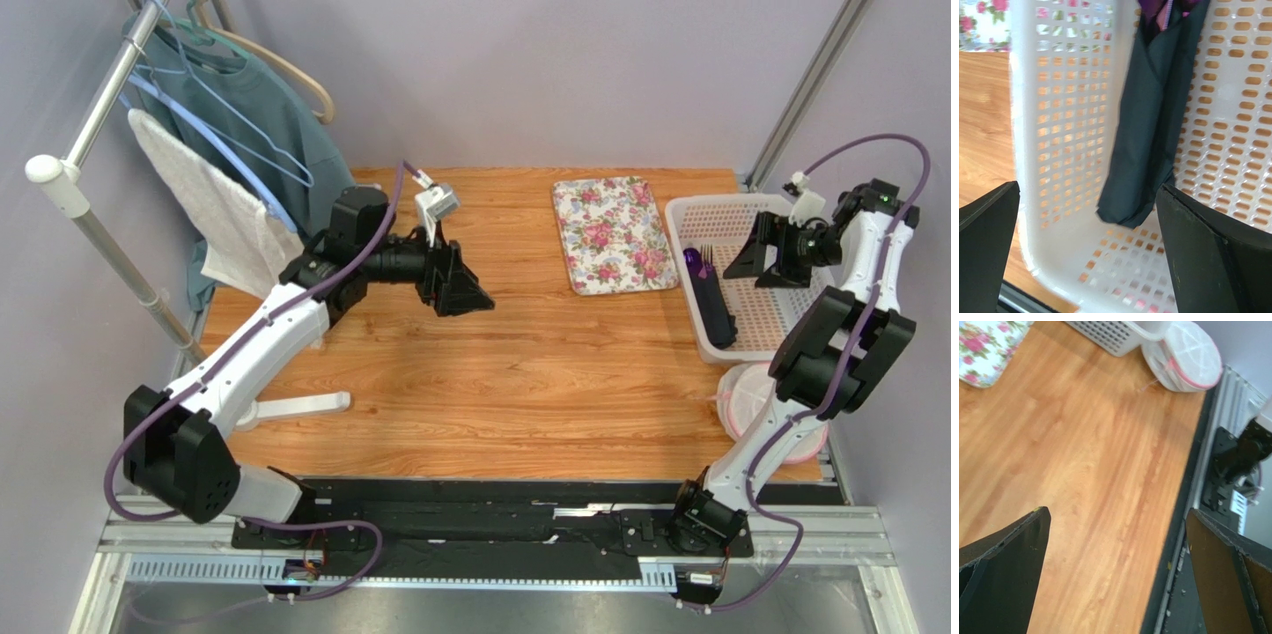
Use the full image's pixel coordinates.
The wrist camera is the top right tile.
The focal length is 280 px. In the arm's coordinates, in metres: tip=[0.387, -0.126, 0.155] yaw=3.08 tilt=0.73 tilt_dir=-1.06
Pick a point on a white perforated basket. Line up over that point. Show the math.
White perforated basket: at (1027, 163)
Spot straight below the gripper: (1137, 146)
Error right in the image ≈ -0.070 m
Error up in the image ≈ -0.007 m
Image right, in the arm's axes = (cos(yaw), sin(yaw)) = (cos(3.08), sin(3.08)) = (-0.998, 0.062)
Image up, in the arm's axes = (-sin(yaw), cos(yaw)) = (-0.062, -0.998)
Move = error right × image right + error up × image up = -0.070 × (-0.998, 0.062) + (-0.007) × (-0.062, -0.998) = (0.070, 0.003) m
Target = tip + move = (0.387, -0.126) + (0.070, 0.003) = (0.457, -0.123) m
Length of the move = √(0.070² + 0.003²) = 0.070 m
Already lined up (within 0.02 m)? 0.070 ≥ 0.02, so no
